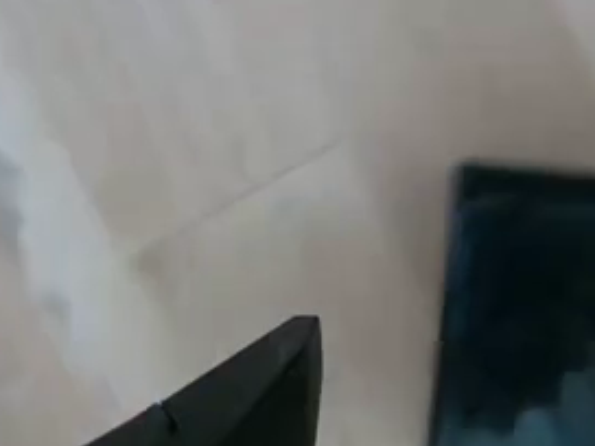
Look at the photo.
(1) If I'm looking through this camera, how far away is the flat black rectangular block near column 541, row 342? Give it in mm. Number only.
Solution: 112
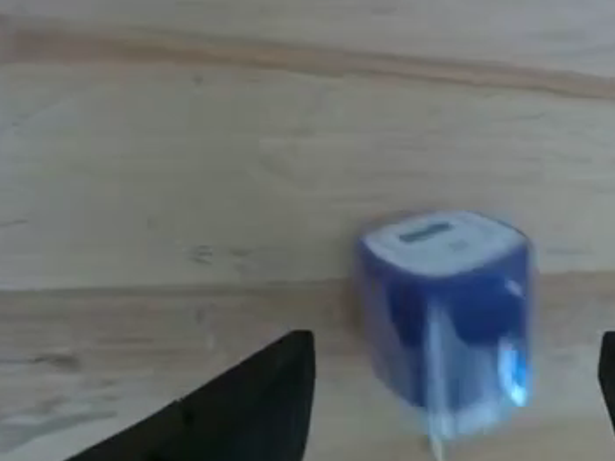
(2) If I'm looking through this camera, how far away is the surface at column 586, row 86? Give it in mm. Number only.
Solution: 116
